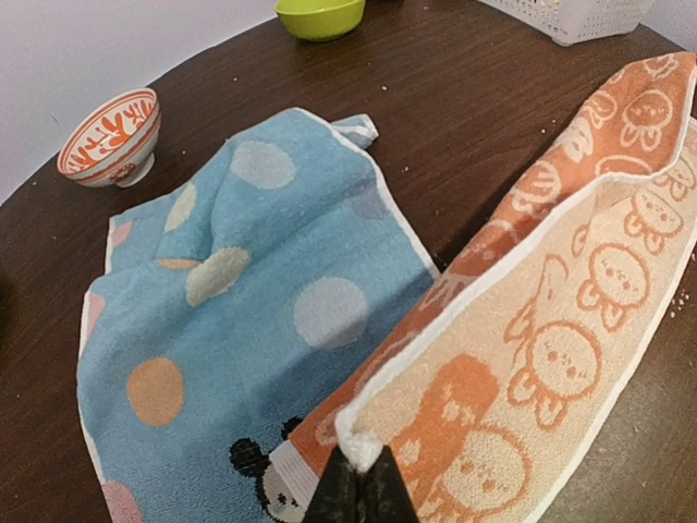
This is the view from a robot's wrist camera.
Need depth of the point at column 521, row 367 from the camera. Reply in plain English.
17.7 cm or so.

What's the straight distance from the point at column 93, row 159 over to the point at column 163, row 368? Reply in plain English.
Around 24.3 cm.

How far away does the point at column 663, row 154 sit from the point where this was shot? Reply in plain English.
22.8 cm, roughly.

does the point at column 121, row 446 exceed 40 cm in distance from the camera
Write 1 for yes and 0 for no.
0

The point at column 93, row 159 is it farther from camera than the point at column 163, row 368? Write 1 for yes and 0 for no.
1

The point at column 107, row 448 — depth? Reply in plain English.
Depth: 18.0 cm.

